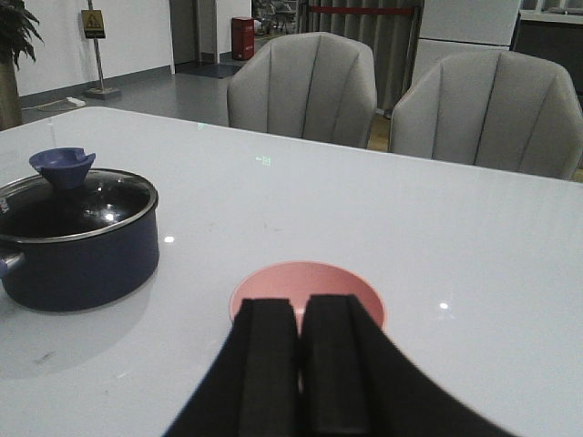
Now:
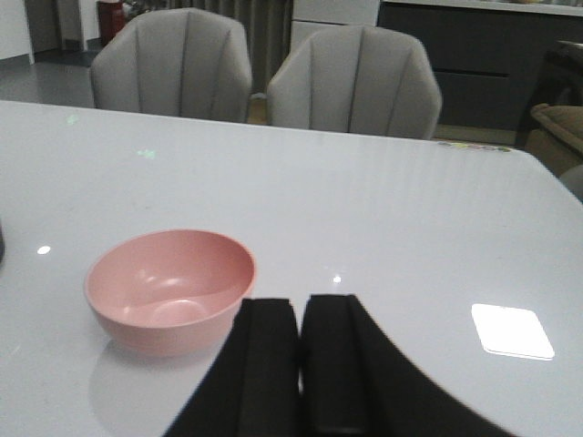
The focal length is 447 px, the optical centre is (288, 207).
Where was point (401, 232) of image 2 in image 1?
[535, 286]
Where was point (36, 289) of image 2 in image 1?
[183, 298]
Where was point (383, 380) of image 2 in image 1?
on the gripper
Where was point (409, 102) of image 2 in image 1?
[548, 134]
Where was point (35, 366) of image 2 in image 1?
[182, 372]
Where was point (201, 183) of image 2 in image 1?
[325, 210]
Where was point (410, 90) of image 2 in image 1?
[550, 121]
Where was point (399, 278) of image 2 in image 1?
[531, 338]
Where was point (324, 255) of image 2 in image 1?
[448, 301]
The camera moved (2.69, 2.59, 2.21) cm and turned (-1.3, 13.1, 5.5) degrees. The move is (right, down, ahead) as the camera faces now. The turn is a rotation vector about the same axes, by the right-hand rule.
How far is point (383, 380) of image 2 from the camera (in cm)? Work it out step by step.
Same point in image 1: it moves with the camera, so can't triangulate
Depth ≈ 7.9 cm
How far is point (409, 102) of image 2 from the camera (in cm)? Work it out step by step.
Same point in image 1: (548, 134)
Lens distortion: small
With the camera's turn undone = (548, 134) rotated by (1.3, -13.1, -5.5) degrees = (419, 113)
Parallax in y = 113 - 102 = 11 px
Pixels from centre = 113 - 207 = -94 px
Depth = (focal length × move down - pixels from centre × move ahead) / parallax = (447 × 2.59 - (-94) × 2.21) / 11 = (1157.73 - (-207.74)) / 11 = 1365.47 / 11 = 124.1 cm
